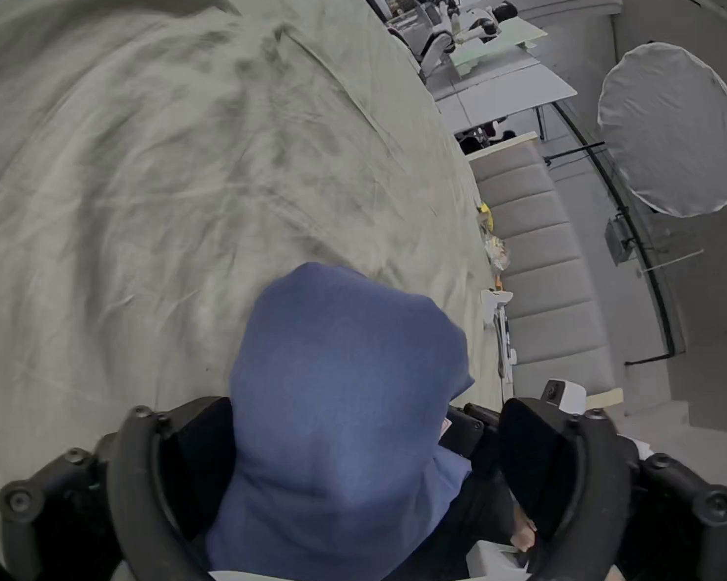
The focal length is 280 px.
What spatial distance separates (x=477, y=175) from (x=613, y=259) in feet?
22.674

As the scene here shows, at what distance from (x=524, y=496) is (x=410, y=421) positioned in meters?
0.049

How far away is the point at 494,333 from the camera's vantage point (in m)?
0.663

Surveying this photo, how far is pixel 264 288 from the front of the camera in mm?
118

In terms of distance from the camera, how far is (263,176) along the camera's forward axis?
4.97 inches

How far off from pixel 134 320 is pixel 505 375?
0.827 m

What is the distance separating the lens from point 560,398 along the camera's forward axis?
169 mm

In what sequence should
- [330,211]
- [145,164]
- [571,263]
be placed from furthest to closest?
[571,263]
[330,211]
[145,164]

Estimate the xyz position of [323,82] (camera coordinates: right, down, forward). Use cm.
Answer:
(-3.7, -17.9, 19.6)

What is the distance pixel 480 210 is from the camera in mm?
947

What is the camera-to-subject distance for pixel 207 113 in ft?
0.326

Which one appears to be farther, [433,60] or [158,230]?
[433,60]

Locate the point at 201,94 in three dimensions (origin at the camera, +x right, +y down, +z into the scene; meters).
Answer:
(-0.078, -0.090, 0.096)

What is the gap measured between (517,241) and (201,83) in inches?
43.03

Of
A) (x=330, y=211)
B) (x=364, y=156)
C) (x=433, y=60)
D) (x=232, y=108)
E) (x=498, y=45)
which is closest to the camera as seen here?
(x=232, y=108)

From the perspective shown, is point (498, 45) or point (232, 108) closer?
point (232, 108)

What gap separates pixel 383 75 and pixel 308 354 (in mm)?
473

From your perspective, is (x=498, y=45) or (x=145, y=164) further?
(x=498, y=45)

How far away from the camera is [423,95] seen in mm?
714

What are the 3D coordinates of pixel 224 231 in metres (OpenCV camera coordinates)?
(-0.057, -0.023, 0.104)

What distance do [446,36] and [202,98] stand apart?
2984mm

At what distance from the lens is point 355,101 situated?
9.58 inches

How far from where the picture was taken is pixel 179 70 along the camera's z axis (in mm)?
84
